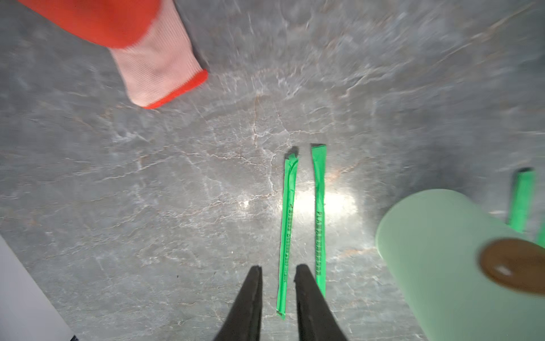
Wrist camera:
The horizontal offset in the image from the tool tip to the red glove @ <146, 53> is 102 millimeters to the left.
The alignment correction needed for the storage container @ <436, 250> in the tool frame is 125 millimeters to the right and 32 millimeters down.
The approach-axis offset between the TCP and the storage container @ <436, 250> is 42 millimeters.
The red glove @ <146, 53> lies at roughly 153 millimeters from the camera.
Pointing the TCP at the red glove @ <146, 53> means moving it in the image up.
